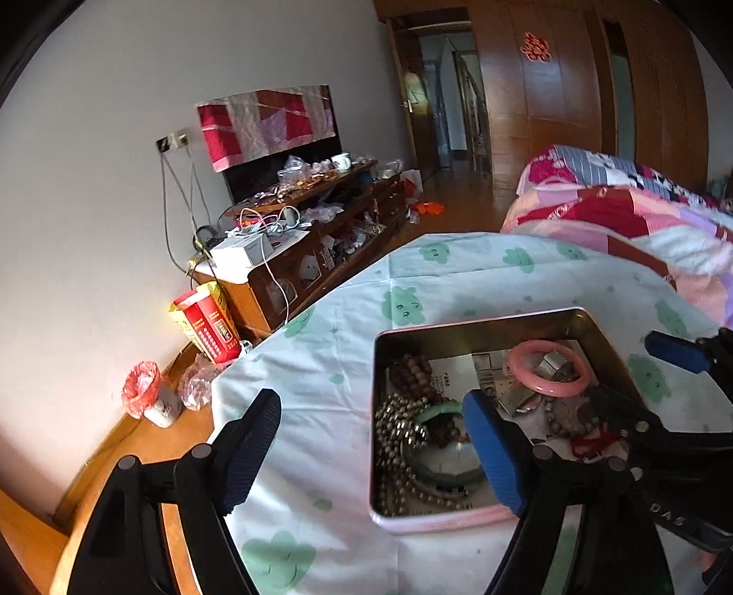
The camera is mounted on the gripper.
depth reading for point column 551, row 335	23.2 cm
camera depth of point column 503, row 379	22.2 cm
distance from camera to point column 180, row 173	104.1 cm
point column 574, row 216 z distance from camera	62.2 cm
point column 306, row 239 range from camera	122.1 cm
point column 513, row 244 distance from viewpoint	39.2 cm
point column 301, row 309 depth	126.4 cm
